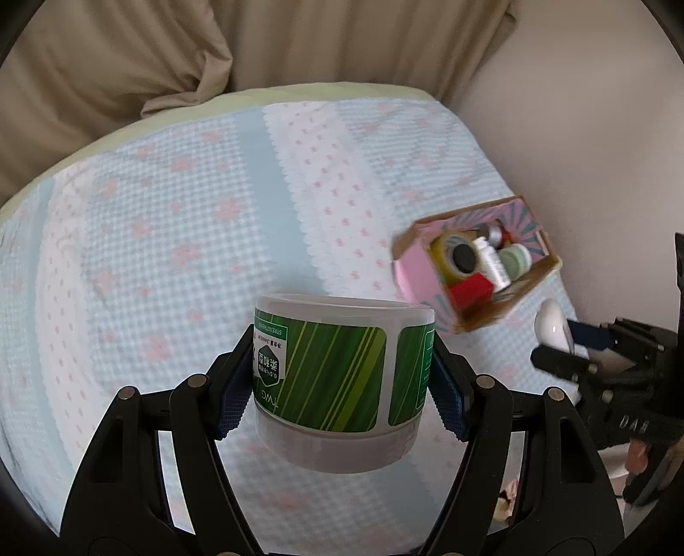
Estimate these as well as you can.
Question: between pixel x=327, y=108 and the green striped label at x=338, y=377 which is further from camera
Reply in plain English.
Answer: pixel x=327, y=108

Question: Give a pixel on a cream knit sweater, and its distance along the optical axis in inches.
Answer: I don't see any cream knit sweater in this image.

